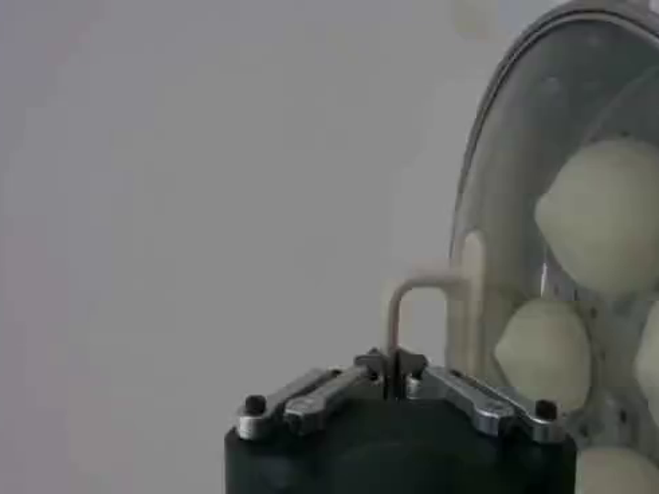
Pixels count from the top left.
which nearer point (x=224, y=152) vs point (x=635, y=161) ... point (x=635, y=161)
which nearer point (x=222, y=179) vs point (x=541, y=78) ... point (x=541, y=78)
range to point (x=120, y=363) ... 589 mm
estimated depth of point (x=12, y=261) ... 589 mm
sensor-to-point (x=428, y=71) distance ... 557 mm
point (x=224, y=152) ↔ point (x=120, y=363) distance ... 302 mm
